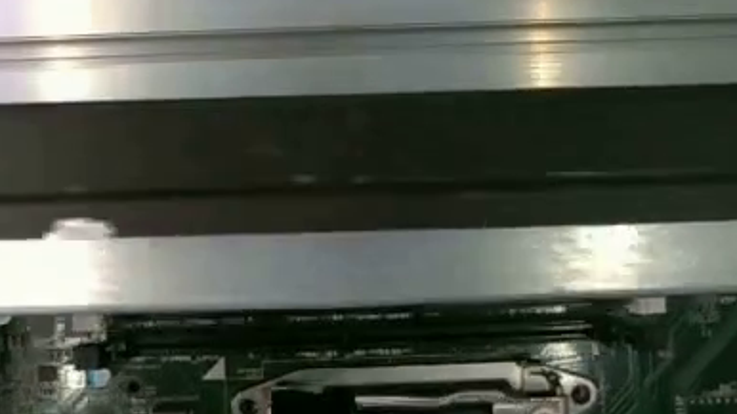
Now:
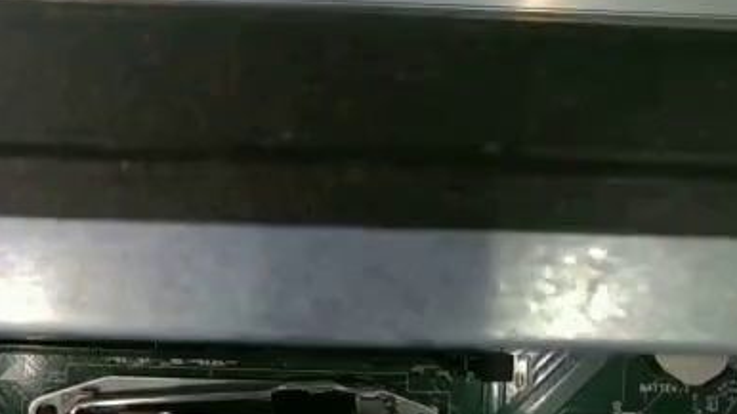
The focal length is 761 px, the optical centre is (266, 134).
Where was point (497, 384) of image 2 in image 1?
[642, 354]
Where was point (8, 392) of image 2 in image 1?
[212, 389]
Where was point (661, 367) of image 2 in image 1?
out of view
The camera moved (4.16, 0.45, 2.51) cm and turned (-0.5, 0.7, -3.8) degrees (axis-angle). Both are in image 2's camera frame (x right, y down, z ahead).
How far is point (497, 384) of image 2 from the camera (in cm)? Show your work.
In image 1: (642, 354)
Lens distortion: small
With the camera's turn undone = (642, 354) rotated by (0.5, -0.7, 3.8) degrees = (615, 369)
Parallax in x = 615 - 497 = 118 px
Pixels from centre = 615 - 266 = 349 px
Depth = (focal length * move right - pixels from centre * move ahead) / parallax = (761 * 4.16 - 349 * 2.51) / 118 = (3165.76 - 875.99) / 118 = 2289.77 / 118 = 19.4 cm
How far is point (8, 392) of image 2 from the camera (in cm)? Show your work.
In image 1: (212, 389)
Lens distortion: small
With the camera's turn undone = (212, 389) rotated by (0.5, -0.7, 3.8) degrees = (186, 377)
Parallax in x = 186 - 8 = 178 px
Pixels from centre = 186 - 266 = -80 px
Depth = (focal length * move right - pixels from centre * move ahead) / parallax = (761 * 4.16 - (-80) * 2.51) / 178 = (3165.76 - (-200.8)) / 178 = 3366.56 / 178 = 18.9 cm
